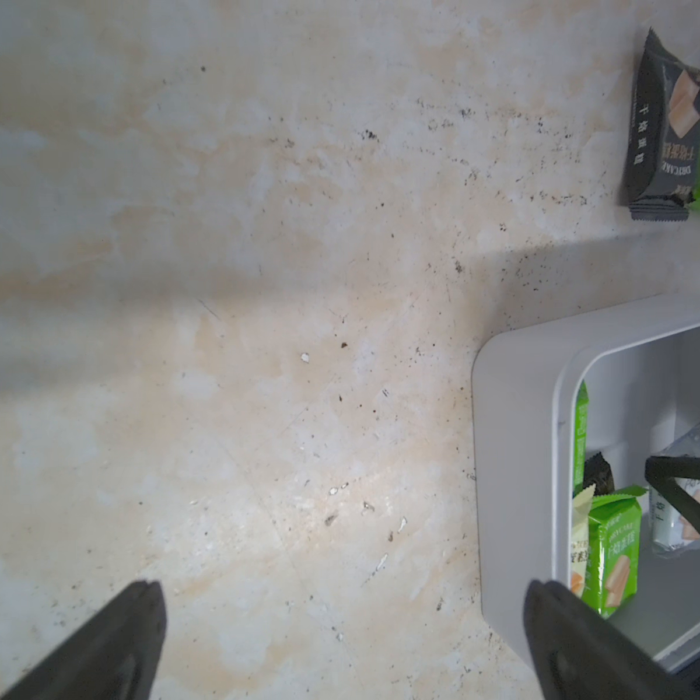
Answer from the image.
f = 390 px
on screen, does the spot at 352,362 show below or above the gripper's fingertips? above
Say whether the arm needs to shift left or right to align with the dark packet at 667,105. right
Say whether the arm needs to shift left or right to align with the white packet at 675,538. right
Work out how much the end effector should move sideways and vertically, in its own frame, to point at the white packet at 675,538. right 23.5 cm; down 13.0 cm
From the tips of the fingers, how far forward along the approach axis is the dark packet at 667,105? 18.9 cm
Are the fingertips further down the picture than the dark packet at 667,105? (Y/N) Y
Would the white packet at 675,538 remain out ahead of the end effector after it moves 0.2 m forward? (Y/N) N
